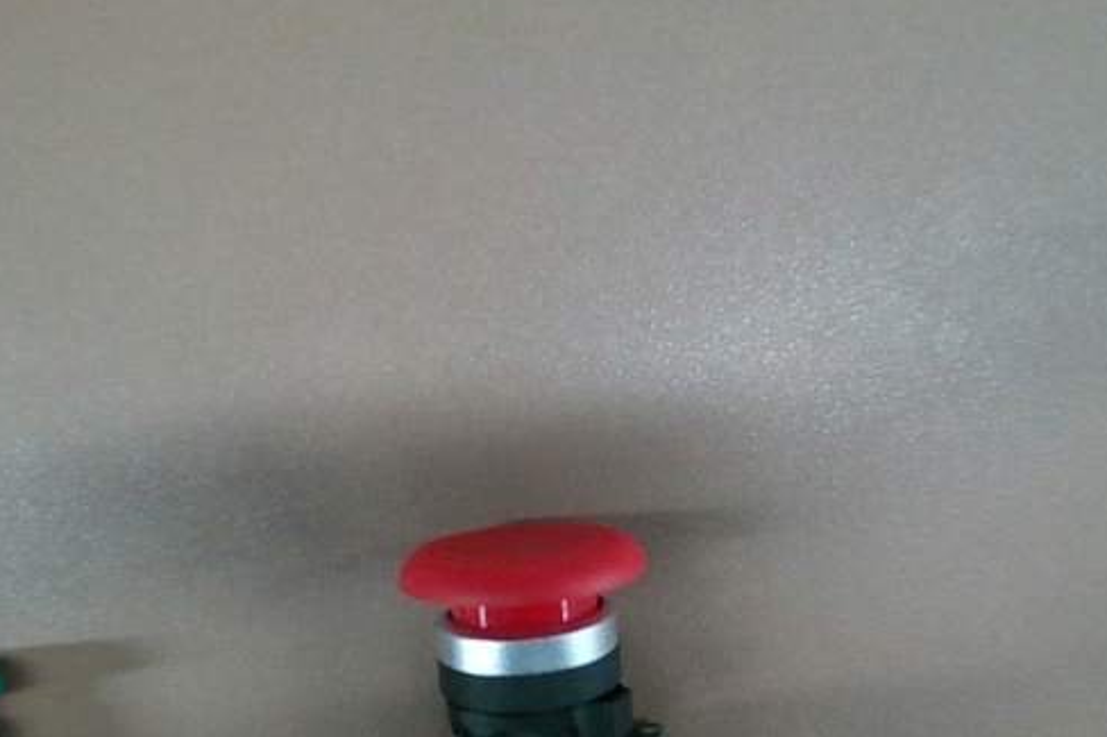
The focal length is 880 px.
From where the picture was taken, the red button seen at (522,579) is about 14.0 cm away.
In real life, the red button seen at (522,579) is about 4.0 cm long.
